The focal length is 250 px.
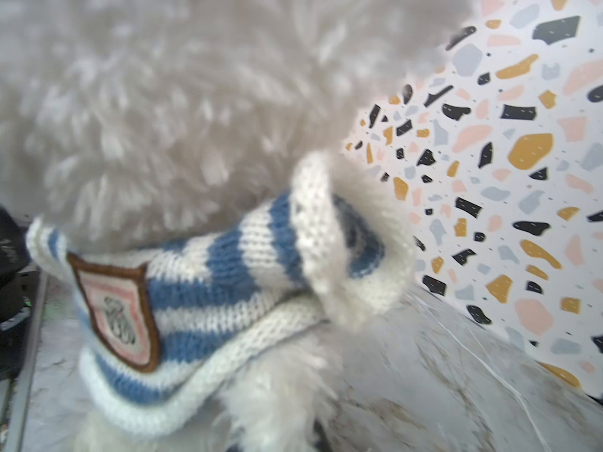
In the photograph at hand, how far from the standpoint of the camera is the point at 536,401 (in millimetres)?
429

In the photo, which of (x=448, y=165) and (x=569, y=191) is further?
(x=448, y=165)

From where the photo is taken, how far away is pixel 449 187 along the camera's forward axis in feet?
2.054

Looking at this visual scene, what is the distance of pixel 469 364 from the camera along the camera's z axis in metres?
0.464

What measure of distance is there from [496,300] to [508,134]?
31.9 cm

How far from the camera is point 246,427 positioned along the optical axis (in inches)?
2.49

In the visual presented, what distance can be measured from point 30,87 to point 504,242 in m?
0.697

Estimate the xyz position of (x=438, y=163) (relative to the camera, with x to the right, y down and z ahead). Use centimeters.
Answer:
(32.2, -14.0, 63.8)

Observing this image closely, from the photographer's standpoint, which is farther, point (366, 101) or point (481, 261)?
point (481, 261)

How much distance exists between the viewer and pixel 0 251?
0.268 meters

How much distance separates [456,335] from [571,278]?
0.693ft

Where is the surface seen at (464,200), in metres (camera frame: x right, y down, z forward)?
(0.361, -0.055, 0.607)

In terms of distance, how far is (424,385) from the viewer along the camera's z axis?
0.404 meters

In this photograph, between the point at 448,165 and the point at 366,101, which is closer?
the point at 366,101

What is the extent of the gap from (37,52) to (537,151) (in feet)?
2.245

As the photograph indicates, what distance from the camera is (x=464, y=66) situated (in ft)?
1.914

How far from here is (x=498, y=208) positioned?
56.5cm
